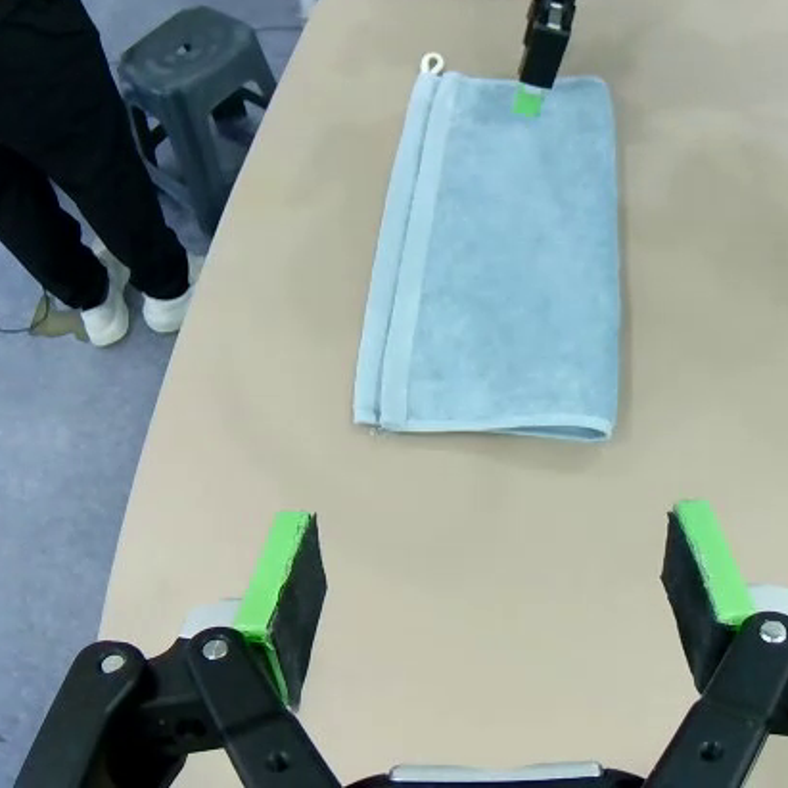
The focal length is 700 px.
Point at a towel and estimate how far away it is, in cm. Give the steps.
Location: (491, 300)
Endpoints: (377, 249), (618, 261)
Span in pixels = sqrt((618 - 377)^2 + (261 - 249)^2) = 241 px
Physical span: about 18.1 cm
Depth = focal length * physical span / span in pixels = 700 * 18.1 / 241 = 52.6 cm
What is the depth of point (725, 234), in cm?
54.4
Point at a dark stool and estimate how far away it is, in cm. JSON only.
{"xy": [190, 73], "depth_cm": 124.1}
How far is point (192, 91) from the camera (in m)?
1.250
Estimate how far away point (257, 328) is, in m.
0.487
